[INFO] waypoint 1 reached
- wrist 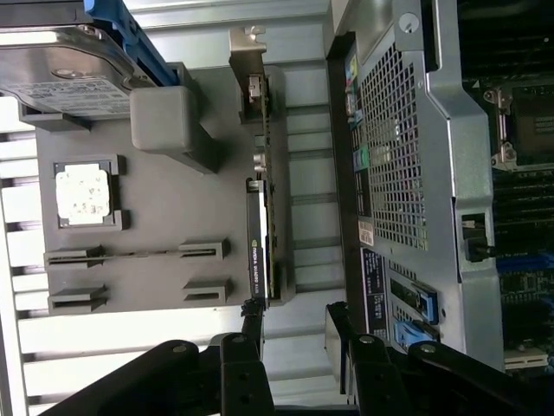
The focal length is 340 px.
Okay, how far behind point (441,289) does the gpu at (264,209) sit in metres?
0.069 metres
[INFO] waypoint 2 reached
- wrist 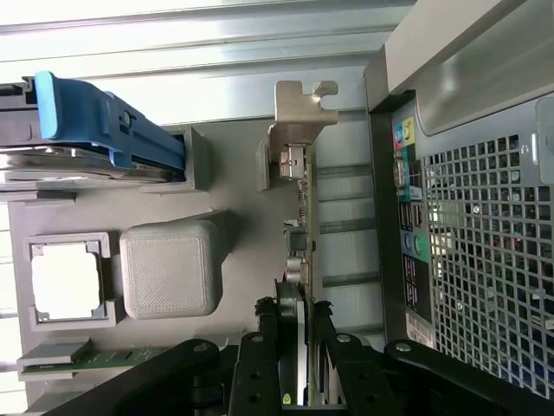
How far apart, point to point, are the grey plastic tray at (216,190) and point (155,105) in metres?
0.076 metres
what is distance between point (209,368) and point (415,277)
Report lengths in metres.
0.161 metres
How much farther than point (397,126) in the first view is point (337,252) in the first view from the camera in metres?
0.120 metres
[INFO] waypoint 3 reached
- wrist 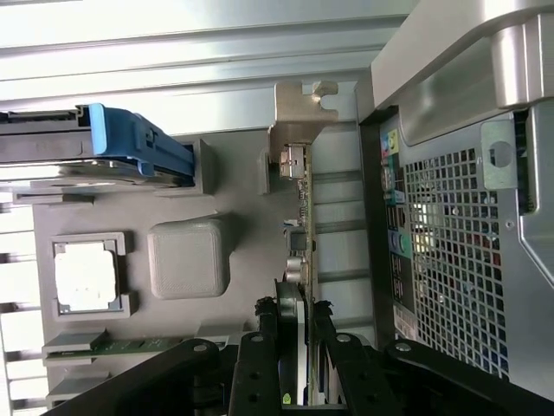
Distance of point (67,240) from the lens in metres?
0.253 metres
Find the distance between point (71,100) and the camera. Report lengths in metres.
0.269 metres
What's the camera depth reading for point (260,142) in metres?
0.265 metres
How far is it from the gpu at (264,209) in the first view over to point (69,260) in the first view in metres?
0.173 metres
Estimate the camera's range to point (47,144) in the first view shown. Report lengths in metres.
0.293 metres
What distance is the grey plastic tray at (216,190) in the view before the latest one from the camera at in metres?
0.241 metres
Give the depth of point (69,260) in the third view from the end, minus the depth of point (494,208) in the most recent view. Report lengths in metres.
0.141 metres
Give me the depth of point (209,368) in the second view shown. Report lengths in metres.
0.097 metres
